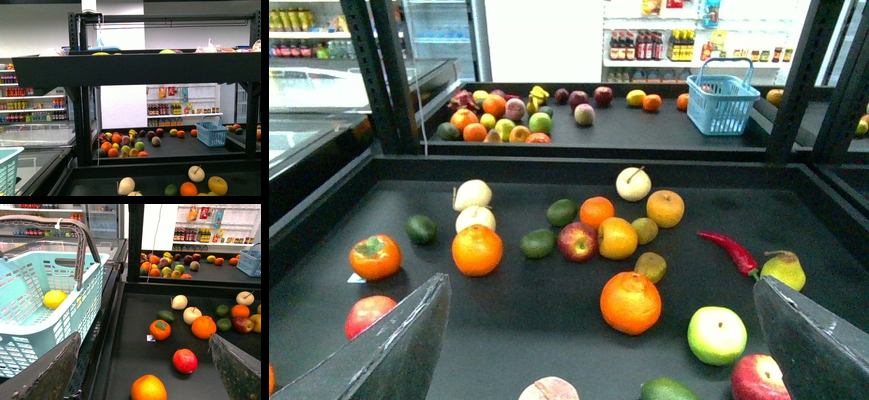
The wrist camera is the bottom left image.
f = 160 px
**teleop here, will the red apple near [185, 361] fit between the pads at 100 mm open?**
yes

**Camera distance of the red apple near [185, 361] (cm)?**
52.4

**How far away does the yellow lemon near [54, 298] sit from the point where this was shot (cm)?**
52.9

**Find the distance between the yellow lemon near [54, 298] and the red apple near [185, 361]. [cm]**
47.2

